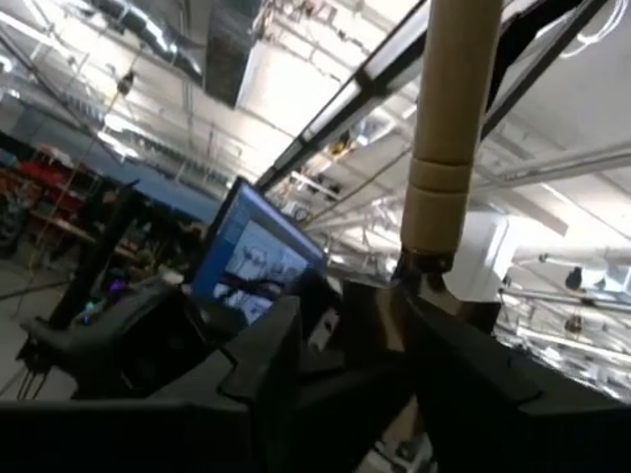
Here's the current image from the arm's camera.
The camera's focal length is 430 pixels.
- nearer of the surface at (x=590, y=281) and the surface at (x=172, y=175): The surface at (x=590, y=281).
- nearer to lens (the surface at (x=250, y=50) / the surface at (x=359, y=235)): The surface at (x=250, y=50).
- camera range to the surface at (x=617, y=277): 3.8 metres.
